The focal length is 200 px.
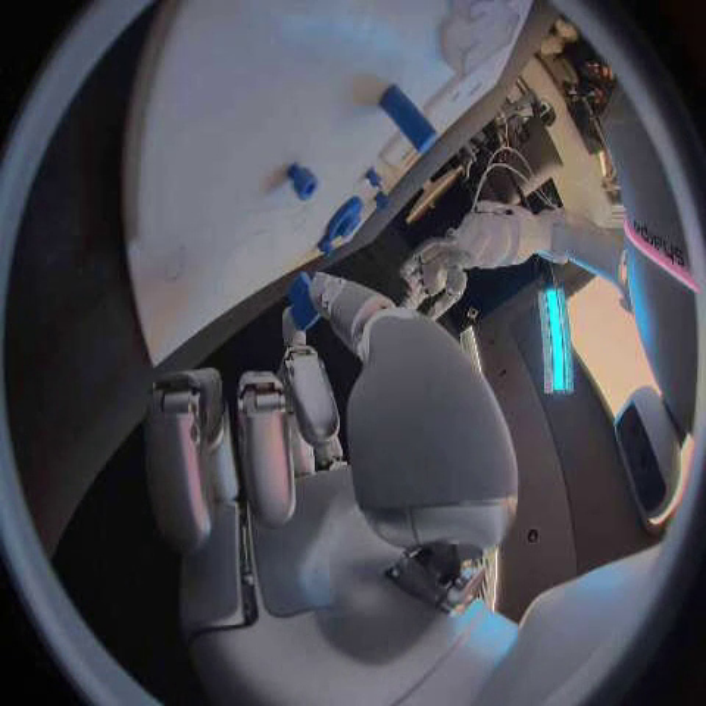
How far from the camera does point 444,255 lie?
12.24 inches

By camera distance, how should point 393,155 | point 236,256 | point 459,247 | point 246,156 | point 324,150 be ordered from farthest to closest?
point 459,247 > point 393,155 > point 236,256 > point 324,150 > point 246,156

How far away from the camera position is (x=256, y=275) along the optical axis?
0.189 meters

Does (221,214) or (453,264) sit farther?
(453,264)

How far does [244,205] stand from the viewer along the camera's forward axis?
84 millimetres

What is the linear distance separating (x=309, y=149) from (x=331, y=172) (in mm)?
52

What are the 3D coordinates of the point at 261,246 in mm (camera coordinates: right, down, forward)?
(-74, -72, 151)

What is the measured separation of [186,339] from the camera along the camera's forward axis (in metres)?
0.148

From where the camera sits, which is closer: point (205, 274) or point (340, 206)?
point (205, 274)

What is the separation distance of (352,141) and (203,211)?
0.109 metres

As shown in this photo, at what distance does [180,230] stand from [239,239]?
0.056 m

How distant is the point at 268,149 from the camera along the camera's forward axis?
0.067 meters

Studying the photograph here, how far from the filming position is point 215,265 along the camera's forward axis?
114mm

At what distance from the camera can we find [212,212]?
0.069 metres

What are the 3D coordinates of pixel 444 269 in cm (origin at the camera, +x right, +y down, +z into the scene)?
(17.4, -11.8, 32.0)

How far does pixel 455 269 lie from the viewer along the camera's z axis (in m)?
0.303

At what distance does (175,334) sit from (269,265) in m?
0.111

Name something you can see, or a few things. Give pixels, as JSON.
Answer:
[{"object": "small blue peg", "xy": [302, 302]}]
